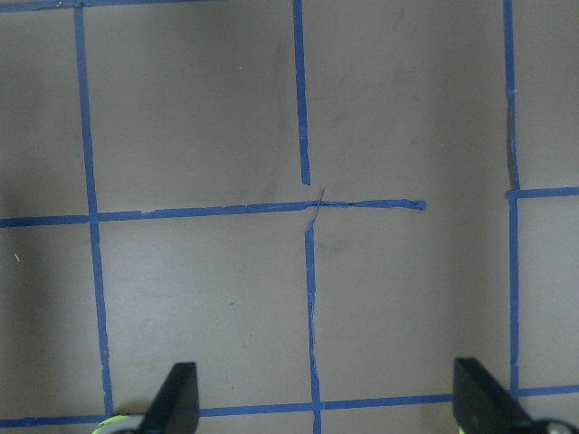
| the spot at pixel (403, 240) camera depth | 481 millimeters |
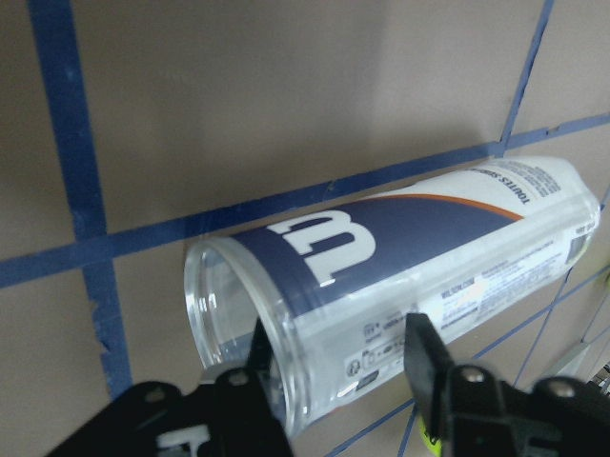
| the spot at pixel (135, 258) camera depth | 160 millimeters |
